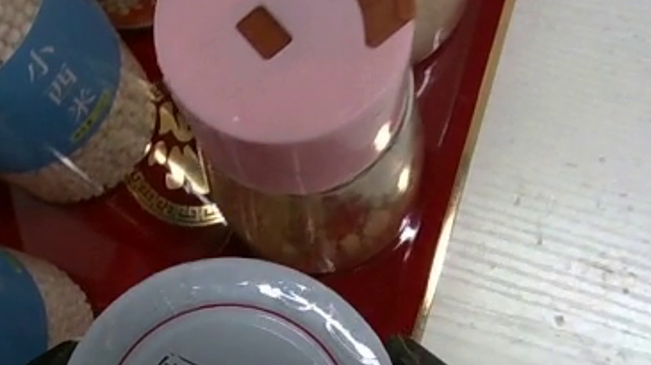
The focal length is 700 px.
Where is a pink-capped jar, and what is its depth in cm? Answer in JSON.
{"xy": [286, 8], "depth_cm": 12.1}
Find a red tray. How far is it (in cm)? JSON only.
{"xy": [116, 239], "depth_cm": 23.4}
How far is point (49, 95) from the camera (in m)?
0.17
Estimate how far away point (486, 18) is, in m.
0.22
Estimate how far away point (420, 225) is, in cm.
21.7
